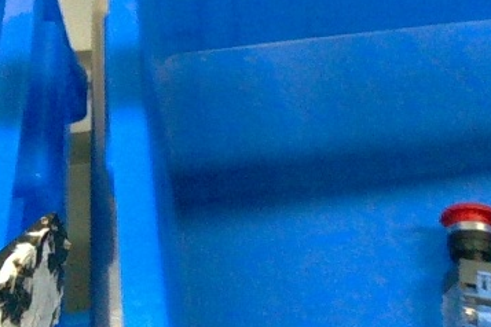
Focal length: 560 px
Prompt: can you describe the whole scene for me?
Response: the view looks into a blue plastic bin that's mostly empty. a red-capped push button with a dark collar and a grey body sits at the right edge, partly cut off. at the lower left there's a worn black and whitish tip, likely part of the gripper, near the edge of what looks like another blue bin.

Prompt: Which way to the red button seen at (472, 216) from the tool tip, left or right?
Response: I'm going with right.

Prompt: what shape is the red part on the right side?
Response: it's round, like a mushroom-style cap.

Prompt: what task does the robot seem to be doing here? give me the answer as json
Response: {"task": "probably picking items out of a bin or placing them in it"}

